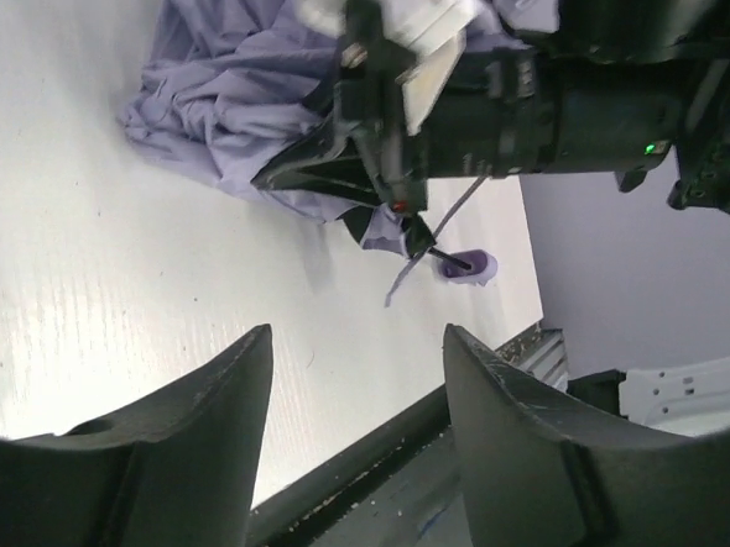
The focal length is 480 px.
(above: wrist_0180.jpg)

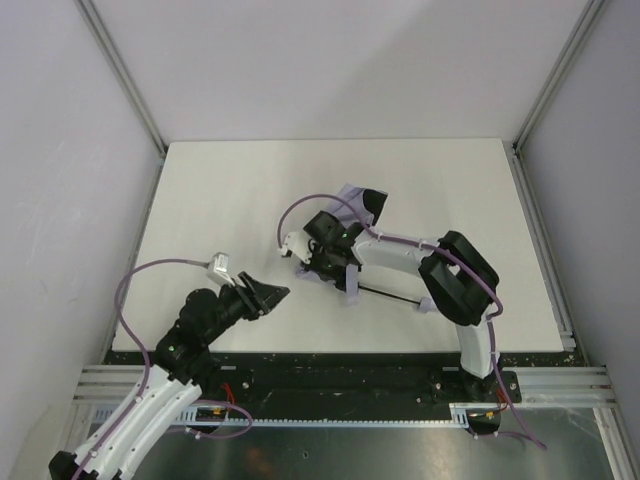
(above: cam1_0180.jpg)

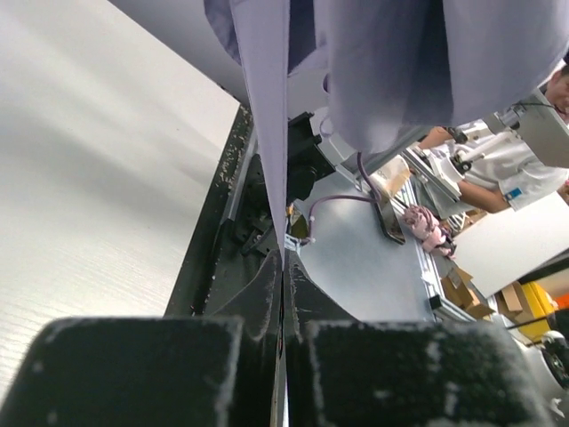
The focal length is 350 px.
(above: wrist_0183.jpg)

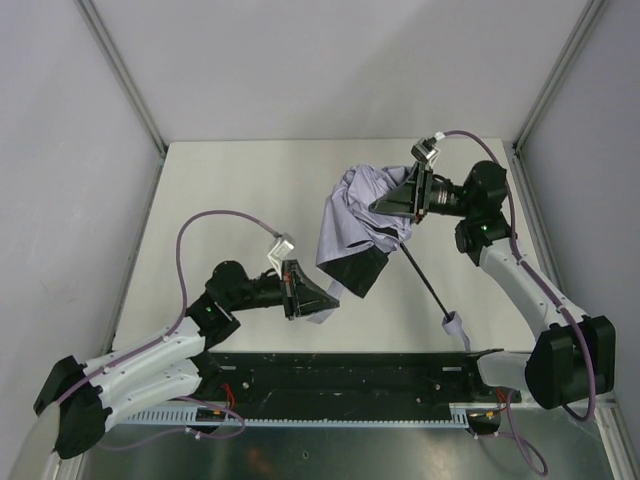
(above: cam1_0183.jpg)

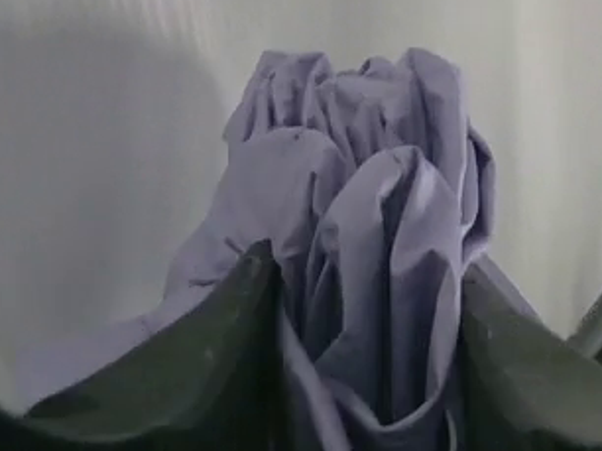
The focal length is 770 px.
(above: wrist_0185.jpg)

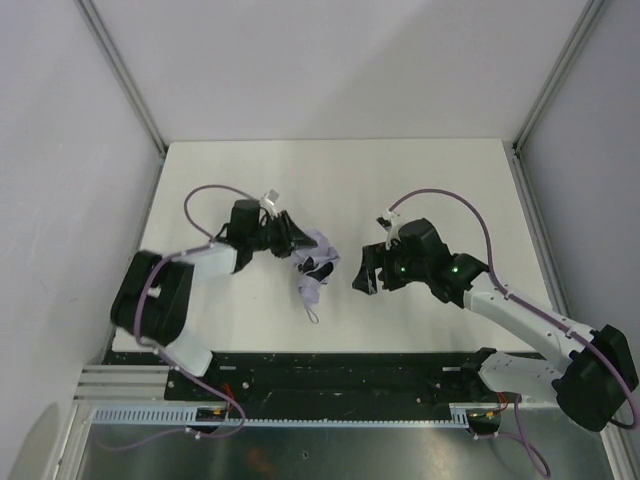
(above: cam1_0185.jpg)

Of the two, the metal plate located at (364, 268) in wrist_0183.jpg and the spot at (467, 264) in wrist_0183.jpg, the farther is the spot at (467, 264) in wrist_0183.jpg.
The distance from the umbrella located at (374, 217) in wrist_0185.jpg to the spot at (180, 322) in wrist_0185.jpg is 0.034m.
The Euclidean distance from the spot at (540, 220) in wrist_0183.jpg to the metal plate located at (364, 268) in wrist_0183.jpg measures 3.462m.
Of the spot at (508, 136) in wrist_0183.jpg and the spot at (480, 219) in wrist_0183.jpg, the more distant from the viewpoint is the spot at (480, 219) in wrist_0183.jpg.
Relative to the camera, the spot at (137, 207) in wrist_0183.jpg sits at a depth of 0.391m.
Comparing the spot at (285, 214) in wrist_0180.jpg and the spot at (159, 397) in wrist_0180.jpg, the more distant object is the spot at (285, 214) in wrist_0180.jpg.
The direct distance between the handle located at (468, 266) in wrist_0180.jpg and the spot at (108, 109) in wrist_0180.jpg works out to 0.333m.
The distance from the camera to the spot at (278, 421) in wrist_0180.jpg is 0.289m.
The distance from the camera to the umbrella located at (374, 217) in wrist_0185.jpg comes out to 0.118m.
